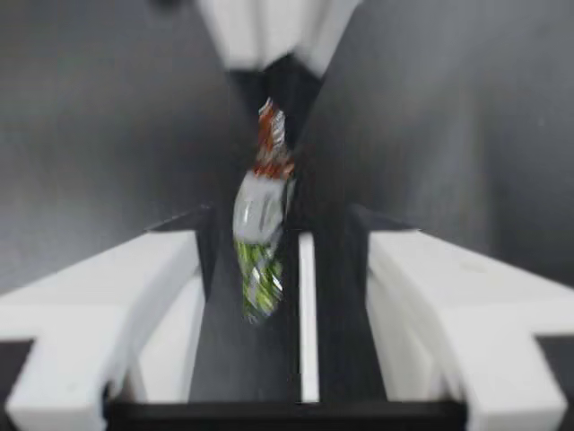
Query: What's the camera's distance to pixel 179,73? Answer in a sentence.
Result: The camera is 0.427 meters from pixel 179,73.
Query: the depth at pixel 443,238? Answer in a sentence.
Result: It's about 0.377 meters away.
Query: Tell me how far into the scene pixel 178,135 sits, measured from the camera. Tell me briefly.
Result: Around 0.407 meters.
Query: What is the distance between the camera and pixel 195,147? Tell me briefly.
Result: About 0.404 meters.
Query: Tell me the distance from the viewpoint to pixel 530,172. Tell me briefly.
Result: About 0.396 meters from the camera.
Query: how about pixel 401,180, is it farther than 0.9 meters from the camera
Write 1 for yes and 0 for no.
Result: 0
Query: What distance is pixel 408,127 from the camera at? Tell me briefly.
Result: Maybe 0.410 meters.
